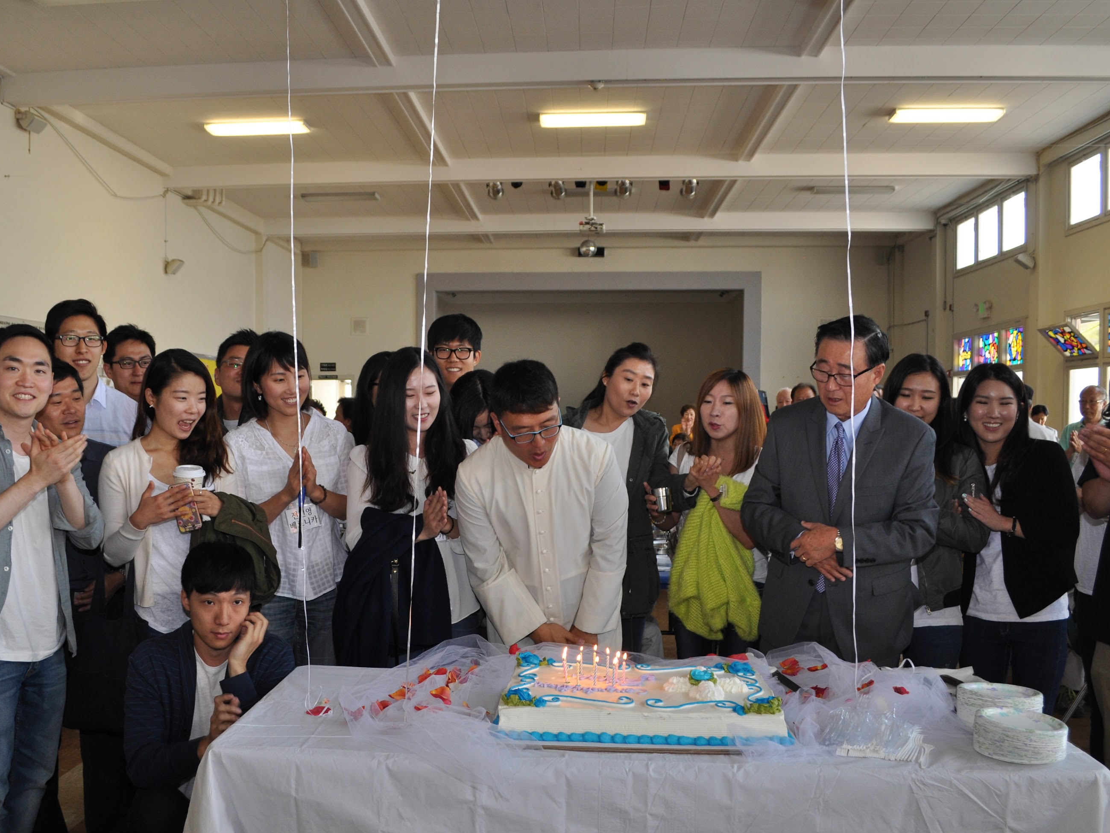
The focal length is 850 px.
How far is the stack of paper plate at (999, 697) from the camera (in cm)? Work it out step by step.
Opposite edges: (956, 710), (1042, 693)
Real span ≈ 17.6 cm
Span in pixels = sqrt((1042 - 956)^2 + (710 - 693)^2) = 88 px
Depth = focal length * real span / span in pixels = 850 * 17.6 / 88 = 170.0 cm
